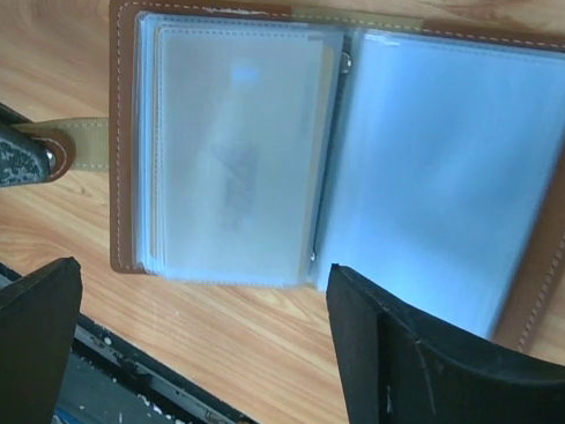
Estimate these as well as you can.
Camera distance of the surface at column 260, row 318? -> 22.3 centimeters
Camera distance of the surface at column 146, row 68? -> 15.5 centimeters
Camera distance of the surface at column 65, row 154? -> 16.4 centimeters
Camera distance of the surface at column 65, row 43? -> 21.7 centimeters
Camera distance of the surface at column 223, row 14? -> 15.3 centimeters
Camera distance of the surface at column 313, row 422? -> 23.1 centimeters
